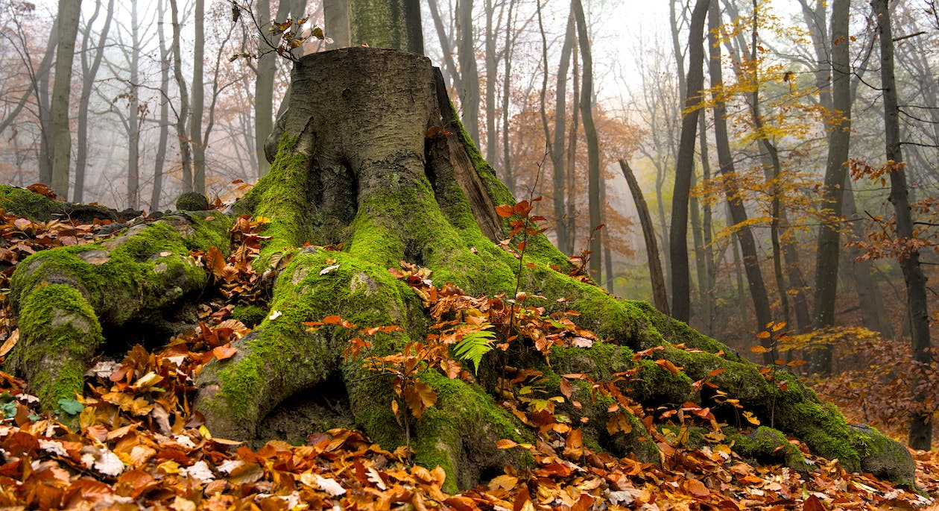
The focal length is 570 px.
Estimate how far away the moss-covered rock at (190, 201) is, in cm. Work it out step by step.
Edges: (175, 204), (209, 202)
Actual size ≈ 28.8 cm
Apparent size = √((209 − 175)² + (204 − 202)²) = 34 px
Distance from the camera = focal length × actual size / apparent size = 570 × 28.8 / 34 = 482.8 cm
